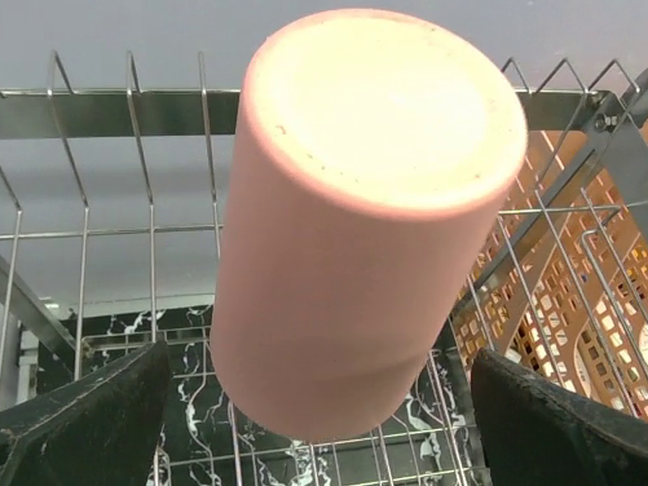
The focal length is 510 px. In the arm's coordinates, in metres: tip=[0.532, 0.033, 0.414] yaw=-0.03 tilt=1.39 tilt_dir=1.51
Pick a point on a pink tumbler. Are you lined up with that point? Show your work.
Pink tumbler: at (380, 147)
Where the gripper would land, going straight down: (318, 357)
Offset right in the picture ≈ 0.002 m
Offset up in the picture ≈ 0.016 m
Picture right, in the arm's axes = (cos(yaw), sin(yaw)) = (cos(-0.03), sin(-0.03)) = (1.000, -0.030)
Picture up, in the arm's axes = (-sin(yaw), cos(yaw)) = (0.030, 1.000)
Move = offset right × picture right + offset up × picture up = 0.002 × (1.000, -0.030) + 0.016 × (0.030, 1.000) = (0.002, 0.016) m
Target = tip + move = (0.532, 0.033) + (0.002, 0.016) = (0.534, 0.049) m
Length of the move = √(0.002² + 0.016²) = 0.016 m
Lined up (within 0.02 m)? 0.016 < 0.02, so yes
